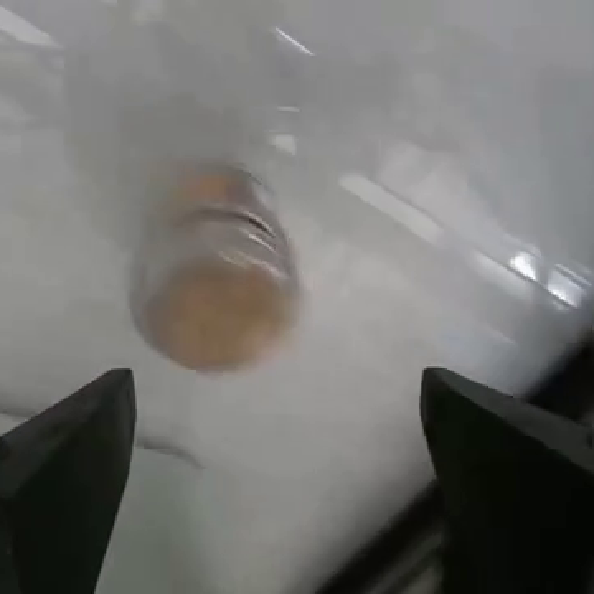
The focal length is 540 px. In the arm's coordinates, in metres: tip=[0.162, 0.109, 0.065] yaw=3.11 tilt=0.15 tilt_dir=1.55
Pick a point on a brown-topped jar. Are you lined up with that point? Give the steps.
Brown-topped jar: at (210, 284)
Spot straight below the gripper: (273, 324)
Error right in the image ≈ -0.015 m
Error up in the image ≈ 0.012 m
Image right, in the arm's axes = (cos(yaw), sin(yaw)) = (cos(3.11), sin(3.11)) = (-1.000, 0.032)
Image up, in the arm's axes = (-sin(yaw), cos(yaw)) = (-0.032, -1.000)
Move = error right × image right + error up × image up = -0.015 × (-1.000, 0.032) + 0.012 × (-0.032, -1.000) = (0.015, -0.012) m
Goal = tip + move = (0.162, 0.109) + (0.015, -0.012) = (0.177, 0.097) m
Distance to move = √(0.015² + (-0.012)²) = 0.019 m
Lined up (within 0.02 m)? 0.019 < 0.02, so yes
